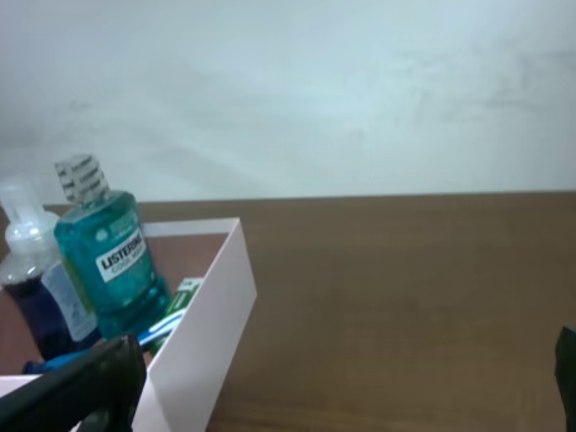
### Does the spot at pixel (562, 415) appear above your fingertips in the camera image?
no

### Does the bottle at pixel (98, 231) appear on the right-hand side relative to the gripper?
no

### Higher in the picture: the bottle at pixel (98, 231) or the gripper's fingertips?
the bottle at pixel (98, 231)

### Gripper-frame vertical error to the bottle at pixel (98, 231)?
9.1 centimeters down

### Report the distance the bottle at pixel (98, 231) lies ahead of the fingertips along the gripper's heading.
22.7 centimeters

